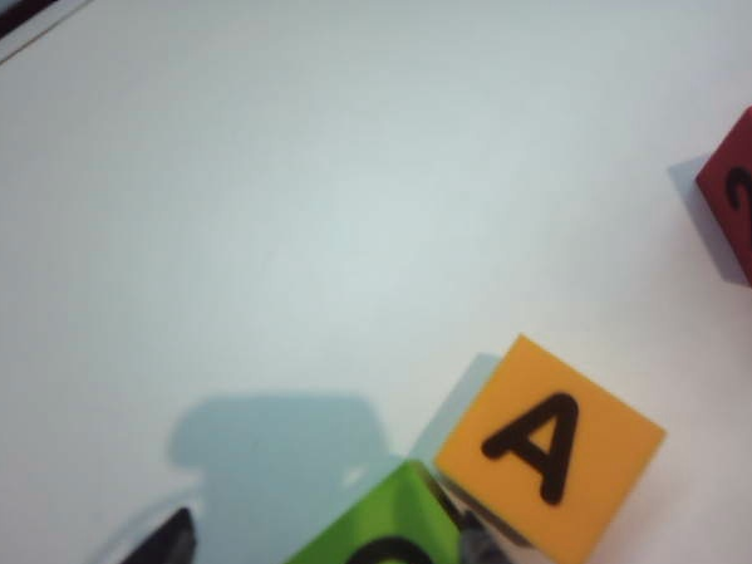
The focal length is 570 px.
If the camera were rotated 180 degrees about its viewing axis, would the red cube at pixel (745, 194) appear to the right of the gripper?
no
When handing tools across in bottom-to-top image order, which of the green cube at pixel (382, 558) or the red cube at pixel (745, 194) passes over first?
the green cube
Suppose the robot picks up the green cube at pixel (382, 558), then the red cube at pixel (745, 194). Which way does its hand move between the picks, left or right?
right
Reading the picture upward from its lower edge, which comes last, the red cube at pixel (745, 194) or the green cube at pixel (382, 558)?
the red cube
